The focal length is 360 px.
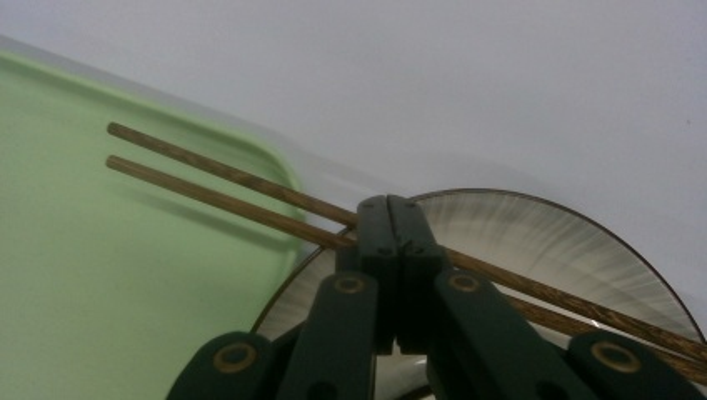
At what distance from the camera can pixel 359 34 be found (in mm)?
170

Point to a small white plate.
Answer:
(534, 242)

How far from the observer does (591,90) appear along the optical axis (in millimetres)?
172

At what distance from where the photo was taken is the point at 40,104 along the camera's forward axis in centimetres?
16.1

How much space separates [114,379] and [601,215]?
0.741ft

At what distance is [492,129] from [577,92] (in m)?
0.047

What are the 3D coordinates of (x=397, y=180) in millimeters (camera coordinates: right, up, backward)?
(20, 8, -161)

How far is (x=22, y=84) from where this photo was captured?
16.1 cm

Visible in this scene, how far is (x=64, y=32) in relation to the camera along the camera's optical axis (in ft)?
0.532

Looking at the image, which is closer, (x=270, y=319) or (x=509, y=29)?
(x=270, y=319)

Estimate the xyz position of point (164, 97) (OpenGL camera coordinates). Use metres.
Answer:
(-0.084, 0.046, -0.161)

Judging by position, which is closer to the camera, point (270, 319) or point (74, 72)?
point (270, 319)

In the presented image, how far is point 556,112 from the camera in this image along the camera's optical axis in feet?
0.554

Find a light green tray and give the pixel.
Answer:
(107,275)

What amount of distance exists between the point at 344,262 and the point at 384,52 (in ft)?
0.385

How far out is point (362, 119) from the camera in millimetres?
164

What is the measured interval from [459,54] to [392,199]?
95mm

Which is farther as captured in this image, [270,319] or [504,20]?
[504,20]

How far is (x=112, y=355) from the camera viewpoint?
0.154 meters
